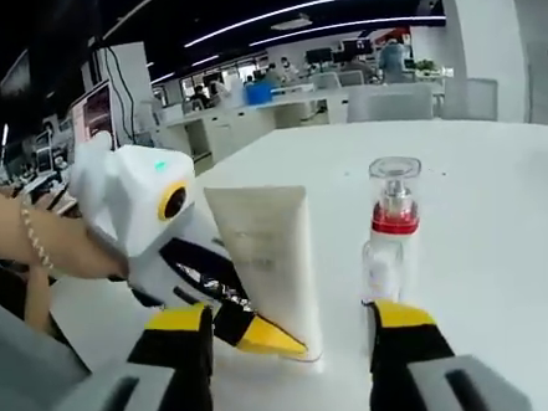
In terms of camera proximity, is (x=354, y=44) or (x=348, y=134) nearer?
(x=348, y=134)

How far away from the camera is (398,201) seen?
175 mm

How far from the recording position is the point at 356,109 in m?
1.209

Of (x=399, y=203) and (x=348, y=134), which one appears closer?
(x=399, y=203)

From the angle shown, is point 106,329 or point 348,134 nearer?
point 106,329

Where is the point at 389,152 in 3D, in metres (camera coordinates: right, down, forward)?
(0.321, -0.147, 0.667)

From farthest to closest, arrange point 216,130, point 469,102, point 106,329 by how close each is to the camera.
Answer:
point 216,130 > point 469,102 > point 106,329

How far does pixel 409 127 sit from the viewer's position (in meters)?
0.863

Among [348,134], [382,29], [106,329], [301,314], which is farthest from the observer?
[382,29]

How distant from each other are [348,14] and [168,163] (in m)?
6.286

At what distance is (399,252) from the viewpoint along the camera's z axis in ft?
0.540

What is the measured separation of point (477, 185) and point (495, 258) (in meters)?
0.228

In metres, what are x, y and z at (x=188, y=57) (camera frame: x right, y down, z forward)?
(-2.023, -3.334, 5.065)

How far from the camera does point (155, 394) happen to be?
50 millimetres

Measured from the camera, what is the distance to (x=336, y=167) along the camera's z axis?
0.649 m

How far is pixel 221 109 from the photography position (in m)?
2.940

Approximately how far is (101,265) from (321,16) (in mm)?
6326

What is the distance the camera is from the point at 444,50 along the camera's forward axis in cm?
407.6

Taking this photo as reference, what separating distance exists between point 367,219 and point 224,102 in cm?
298.7

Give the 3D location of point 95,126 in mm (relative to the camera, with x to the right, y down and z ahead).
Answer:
(-523, -218, 602)

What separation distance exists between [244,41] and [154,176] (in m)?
6.305

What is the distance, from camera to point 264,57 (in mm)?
5441

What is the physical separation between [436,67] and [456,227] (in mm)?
5434
